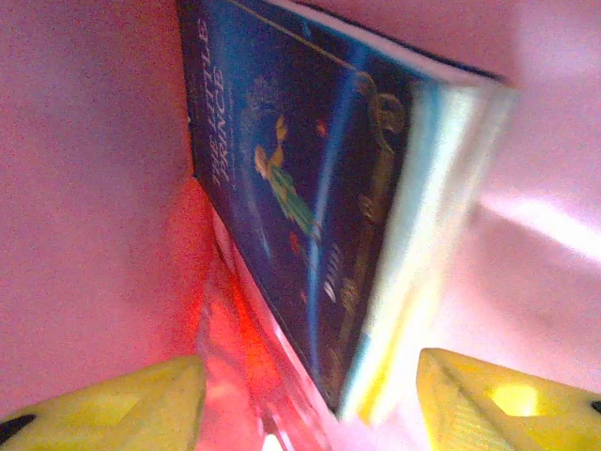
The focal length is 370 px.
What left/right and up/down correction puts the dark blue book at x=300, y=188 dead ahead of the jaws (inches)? left: 0.1 inches and up: 1.2 inches
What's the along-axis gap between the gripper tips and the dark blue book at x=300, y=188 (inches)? approx. 2.0 inches
